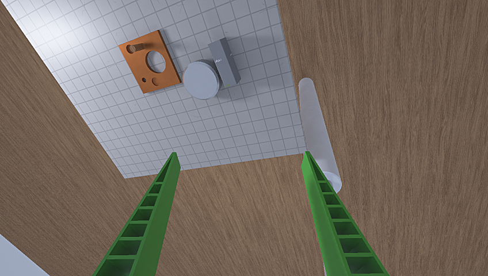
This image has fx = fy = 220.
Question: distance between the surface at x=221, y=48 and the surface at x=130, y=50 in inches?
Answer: 9.2

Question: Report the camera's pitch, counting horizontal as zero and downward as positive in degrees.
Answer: 58

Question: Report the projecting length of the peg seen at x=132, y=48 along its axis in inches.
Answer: 1.4

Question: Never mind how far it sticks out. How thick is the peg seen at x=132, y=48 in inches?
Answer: 0.5

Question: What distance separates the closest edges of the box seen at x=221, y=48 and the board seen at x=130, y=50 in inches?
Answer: 4.4

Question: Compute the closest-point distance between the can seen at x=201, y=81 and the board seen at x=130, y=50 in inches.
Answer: 0.8

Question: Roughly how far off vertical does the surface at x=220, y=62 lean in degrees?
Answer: 90

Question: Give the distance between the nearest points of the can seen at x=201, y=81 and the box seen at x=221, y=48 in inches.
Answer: 0.4

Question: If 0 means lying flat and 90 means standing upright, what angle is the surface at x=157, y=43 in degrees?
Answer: 0

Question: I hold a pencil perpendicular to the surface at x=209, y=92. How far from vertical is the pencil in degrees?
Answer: 1

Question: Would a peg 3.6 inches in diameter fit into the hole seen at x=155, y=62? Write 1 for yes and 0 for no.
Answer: 0

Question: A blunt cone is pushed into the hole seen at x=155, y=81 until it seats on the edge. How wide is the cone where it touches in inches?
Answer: 0.8

